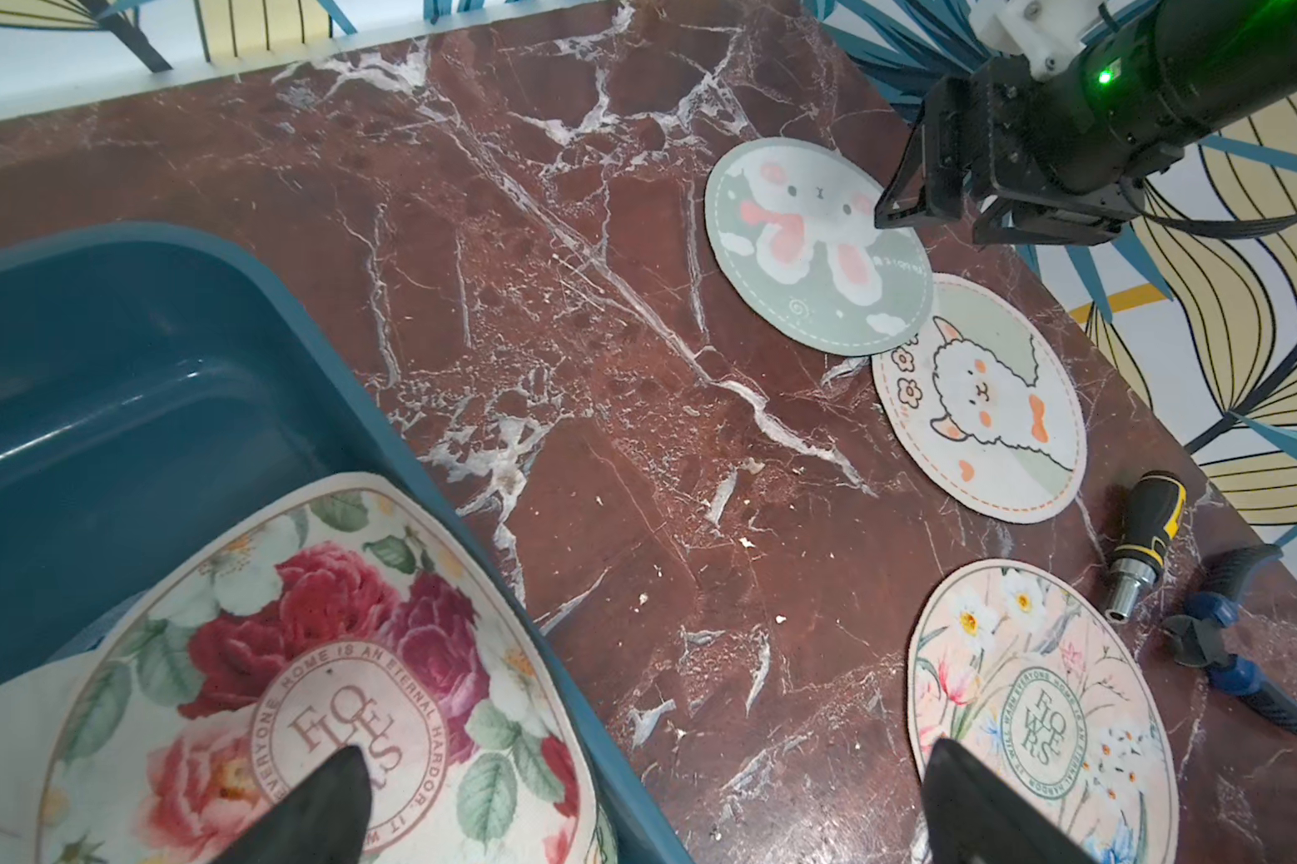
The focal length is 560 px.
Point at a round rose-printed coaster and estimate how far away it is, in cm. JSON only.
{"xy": [1027, 683], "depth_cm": 32.0}
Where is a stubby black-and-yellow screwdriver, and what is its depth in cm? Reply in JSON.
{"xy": [1155, 503], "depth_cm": 37.1}
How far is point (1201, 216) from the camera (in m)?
0.416
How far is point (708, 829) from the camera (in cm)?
24.9
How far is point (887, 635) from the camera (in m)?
0.308
